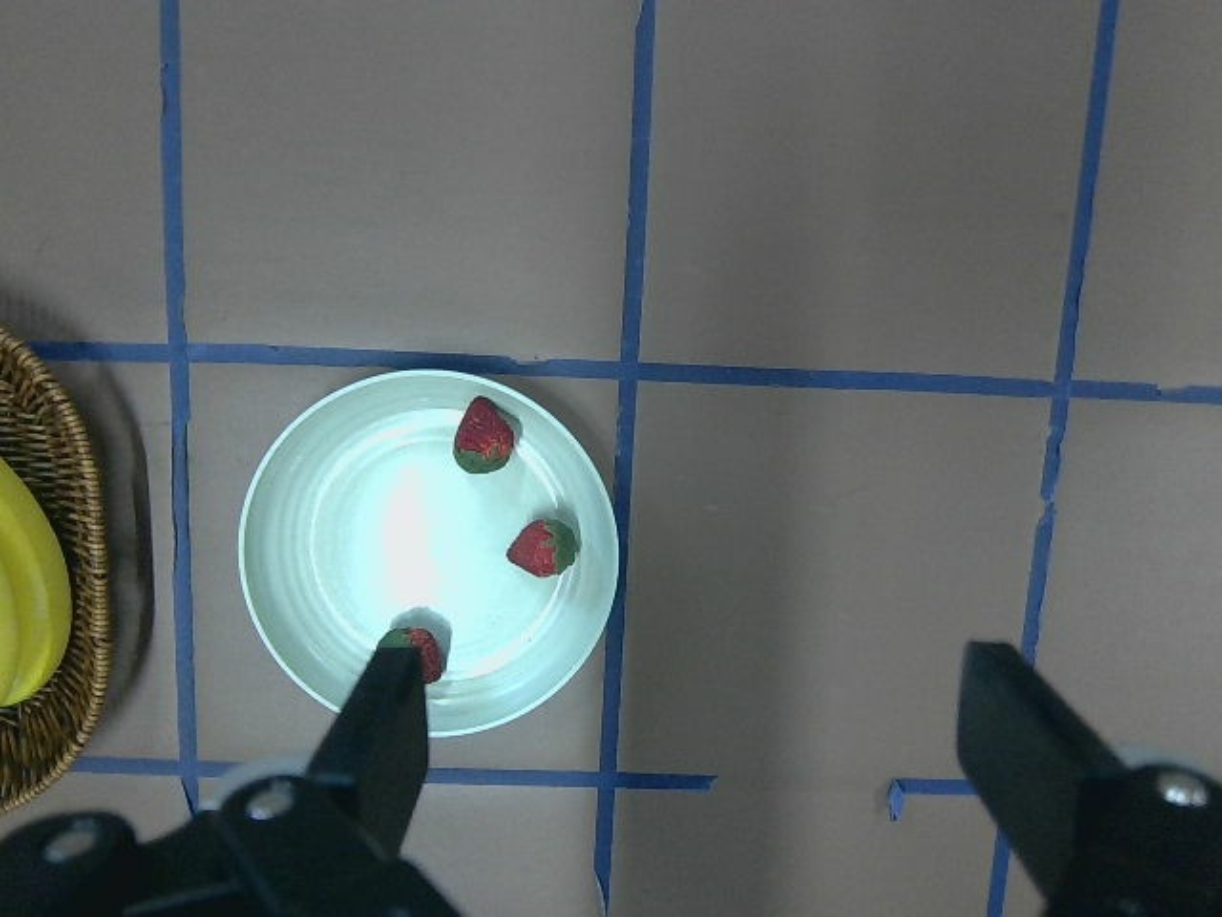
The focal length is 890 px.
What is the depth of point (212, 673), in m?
0.493
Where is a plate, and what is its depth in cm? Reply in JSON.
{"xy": [365, 556], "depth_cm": 47.9}
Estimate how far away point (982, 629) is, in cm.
50.8
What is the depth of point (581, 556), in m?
0.480
